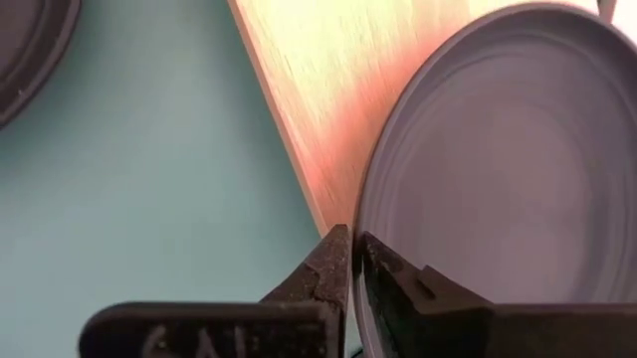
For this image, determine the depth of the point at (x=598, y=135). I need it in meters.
around 0.162 meters
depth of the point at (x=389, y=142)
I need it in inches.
around 4.9 inches
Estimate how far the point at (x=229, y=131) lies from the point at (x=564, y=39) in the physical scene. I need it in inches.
around 6.2 inches
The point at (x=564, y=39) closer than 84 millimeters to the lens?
no
